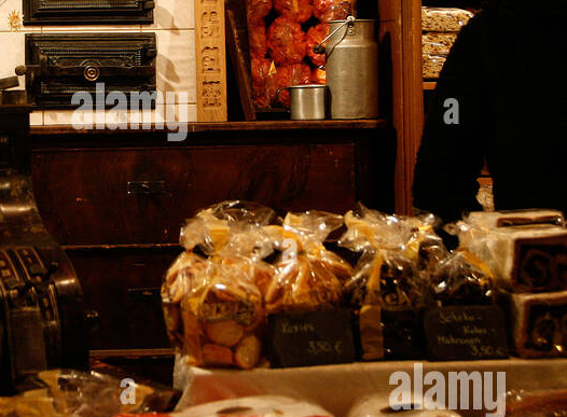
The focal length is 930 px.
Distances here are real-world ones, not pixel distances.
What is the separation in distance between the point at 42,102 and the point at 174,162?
22.4 inches

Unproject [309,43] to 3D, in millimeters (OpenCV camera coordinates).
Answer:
(104, -687, 3890)

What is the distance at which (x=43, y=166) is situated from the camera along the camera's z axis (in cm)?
320

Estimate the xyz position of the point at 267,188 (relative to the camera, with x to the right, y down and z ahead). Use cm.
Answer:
(-6, -8, 339)

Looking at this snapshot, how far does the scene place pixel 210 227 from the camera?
56.3 inches

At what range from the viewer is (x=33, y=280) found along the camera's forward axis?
1758 mm

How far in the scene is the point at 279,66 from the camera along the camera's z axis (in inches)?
153

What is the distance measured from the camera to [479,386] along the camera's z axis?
1.29 meters

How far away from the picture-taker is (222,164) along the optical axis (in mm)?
3348

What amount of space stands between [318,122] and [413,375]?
2193mm

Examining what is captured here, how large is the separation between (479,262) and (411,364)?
18 cm

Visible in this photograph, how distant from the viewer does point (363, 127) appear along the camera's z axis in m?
3.48

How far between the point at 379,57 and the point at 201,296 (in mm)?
2723

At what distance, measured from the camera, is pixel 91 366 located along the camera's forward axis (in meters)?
1.90

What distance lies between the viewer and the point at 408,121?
11.8 feet

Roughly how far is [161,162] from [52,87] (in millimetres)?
521

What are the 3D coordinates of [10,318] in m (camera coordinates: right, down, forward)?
(-0.51, 0.21, 1.70)
